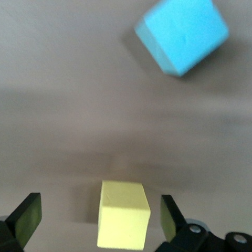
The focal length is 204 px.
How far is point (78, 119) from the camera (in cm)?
26.6
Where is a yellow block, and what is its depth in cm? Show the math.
Pixel: (123, 214)
Edge pixels: (99, 213), (149, 217)
Apparent size = √((149 − 99)² + (217 − 213)²) = 50 px
True size ≈ 6.2 cm
Depth = focal length × true size / apparent size = 204 × 6.2 / 50 = 25.3 cm
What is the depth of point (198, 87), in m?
0.260
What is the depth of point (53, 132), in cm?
27.0
